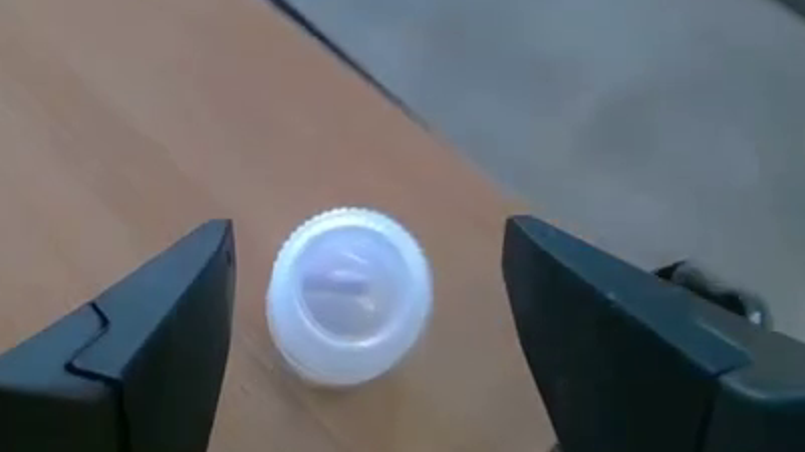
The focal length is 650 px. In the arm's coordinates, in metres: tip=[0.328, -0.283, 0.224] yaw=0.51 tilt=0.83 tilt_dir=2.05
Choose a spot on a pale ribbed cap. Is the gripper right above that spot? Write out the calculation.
Pale ribbed cap: pixel (348, 296)
Going straight down, the gripper lands at: (366, 278)
Gap right in the picture: about -0.003 m
Gap up in the picture: about -0.004 m
Picture right, in the arm's axes = (cos(yaw), sin(yaw)) = (cos(0.51), sin(0.51)) = (0.873, 0.488)
Picture up, in the arm's axes = (-sin(yaw), cos(yaw)) = (-0.488, 0.873)
Move = gap right * picture right + gap up * picture up = -0.003 * (0.873, 0.488) + (-0.004) * (-0.488, 0.873) = (-0.001, -0.005) m
Goal = tip + move = (0.328, -0.283) + (-0.001, -0.005) = (0.327, -0.288) m
Length of the move = sqrt((-0.001)^2 + (-0.005)^2) = 0.005 m
Lined up (within 0.02 m)? 0.005 < 0.02, so yes
